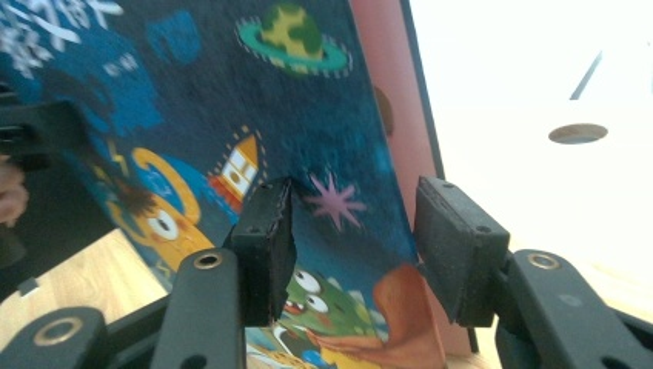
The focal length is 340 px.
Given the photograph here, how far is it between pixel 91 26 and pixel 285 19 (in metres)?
0.092

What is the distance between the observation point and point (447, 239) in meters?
0.081

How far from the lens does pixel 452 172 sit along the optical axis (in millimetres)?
359

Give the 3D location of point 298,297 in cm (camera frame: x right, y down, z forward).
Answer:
(-1.4, 5.6, 16.4)

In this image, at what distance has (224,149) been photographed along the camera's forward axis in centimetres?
13.5

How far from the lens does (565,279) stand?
0.201ft

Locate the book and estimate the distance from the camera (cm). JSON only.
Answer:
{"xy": [231, 99], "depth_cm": 12.0}

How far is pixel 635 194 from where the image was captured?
250 mm

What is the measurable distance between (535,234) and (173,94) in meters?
0.259

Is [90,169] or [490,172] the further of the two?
[490,172]

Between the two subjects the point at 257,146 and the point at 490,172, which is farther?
the point at 490,172

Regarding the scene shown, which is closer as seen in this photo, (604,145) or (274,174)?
(274,174)

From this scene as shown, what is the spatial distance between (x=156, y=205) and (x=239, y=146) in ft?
0.291

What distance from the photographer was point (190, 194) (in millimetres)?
165

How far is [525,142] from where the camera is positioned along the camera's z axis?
14.21 inches

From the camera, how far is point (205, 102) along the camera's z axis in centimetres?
12.6

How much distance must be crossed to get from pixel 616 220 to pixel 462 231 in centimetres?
24.0

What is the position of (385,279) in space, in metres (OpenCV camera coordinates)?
(0.020, 0.032, 0.112)
